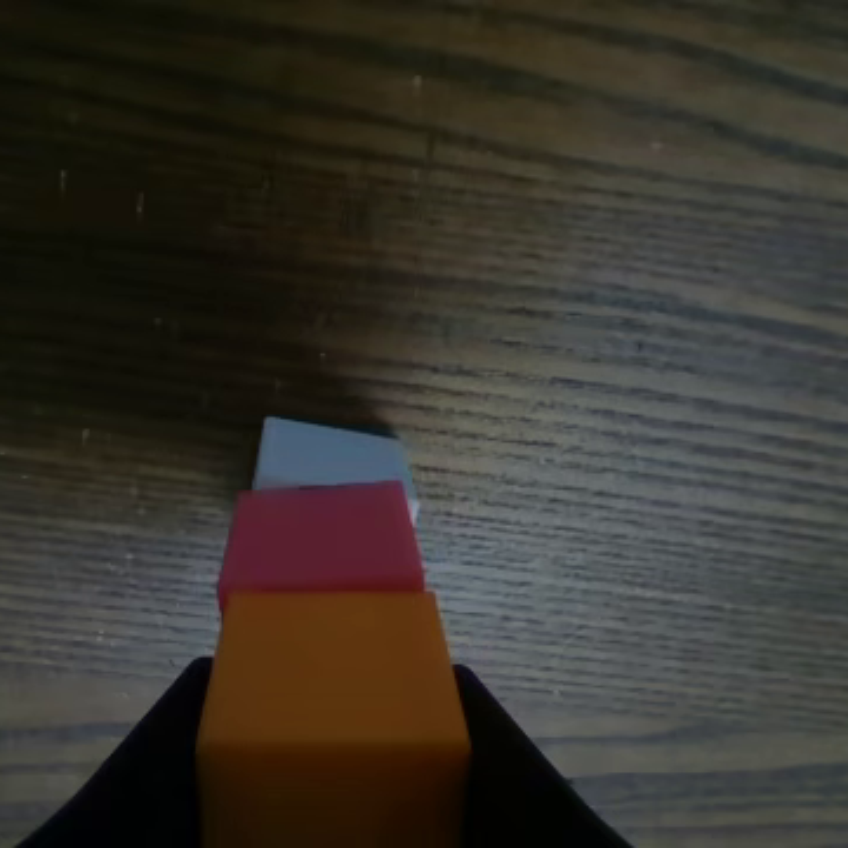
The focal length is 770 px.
Depth estimate for the orange cube seen at x=333, y=731, please. Measure in centimetres. Reply in plain English.
=> The distance from the camera to the orange cube seen at x=333, y=731 is 7.2 cm.
What is the fingertip distance to the red cube seen at x=319, y=542, in centimetres? Reply in plain English.
=> Right now, the red cube seen at x=319, y=542 is 2.1 cm from the gripper tips.
Up-down offset from the TCP line to the white cube seen at x=333, y=455, per the wrist camera, in centimetres? Reply in plain English.
=> The up/down offset of the white cube seen at x=333, y=455 from the tool axis, in the gripper's frame, is 0.9 cm up.
L/R offset to the orange cube seen at x=333, y=731 from the tips, in centimetres? Reply in plain English.
=> The left/right displacement of the orange cube seen at x=333, y=731 relative to the tool tip is 0.2 cm to the right.
